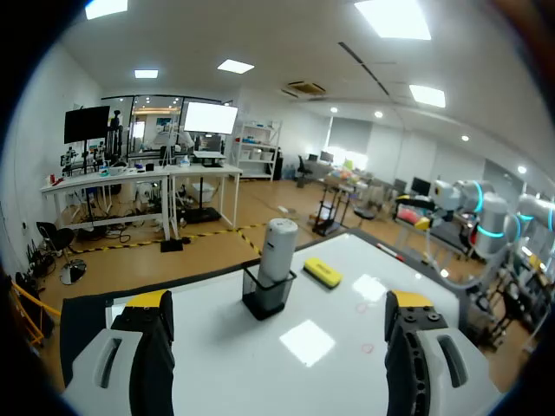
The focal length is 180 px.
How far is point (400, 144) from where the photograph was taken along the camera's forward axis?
3.729 m

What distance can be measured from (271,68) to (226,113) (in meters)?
1.790

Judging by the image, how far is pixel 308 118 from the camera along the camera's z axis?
16.789 feet

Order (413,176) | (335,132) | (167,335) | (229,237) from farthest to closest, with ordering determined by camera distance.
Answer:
(335,132) > (413,176) > (229,237) > (167,335)

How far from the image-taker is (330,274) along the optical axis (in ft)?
1.485

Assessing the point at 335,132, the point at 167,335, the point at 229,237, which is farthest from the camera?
the point at 335,132

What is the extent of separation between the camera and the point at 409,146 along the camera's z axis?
11.648 feet

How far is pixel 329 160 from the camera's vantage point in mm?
5396

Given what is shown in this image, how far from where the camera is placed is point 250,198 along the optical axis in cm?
342.9

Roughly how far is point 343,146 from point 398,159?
5.588ft

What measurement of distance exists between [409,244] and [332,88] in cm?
346.4

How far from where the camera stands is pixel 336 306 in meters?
0.380

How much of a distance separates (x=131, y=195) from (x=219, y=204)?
1.812 metres

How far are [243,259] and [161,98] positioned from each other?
533.0 cm

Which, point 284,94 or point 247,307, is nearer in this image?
point 247,307

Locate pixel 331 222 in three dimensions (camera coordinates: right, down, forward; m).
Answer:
(0.790, 0.124, 2.838)

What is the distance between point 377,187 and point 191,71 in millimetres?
4893

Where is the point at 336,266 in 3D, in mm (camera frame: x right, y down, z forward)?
(167, 161, 535)

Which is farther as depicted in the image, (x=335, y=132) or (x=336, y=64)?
(x=335, y=132)

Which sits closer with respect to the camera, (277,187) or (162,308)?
(162,308)

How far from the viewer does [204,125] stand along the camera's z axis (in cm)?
181.1

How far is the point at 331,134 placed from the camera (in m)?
5.205

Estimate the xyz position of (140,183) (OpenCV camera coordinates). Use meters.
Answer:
(-2.322, -0.515, 2.348)
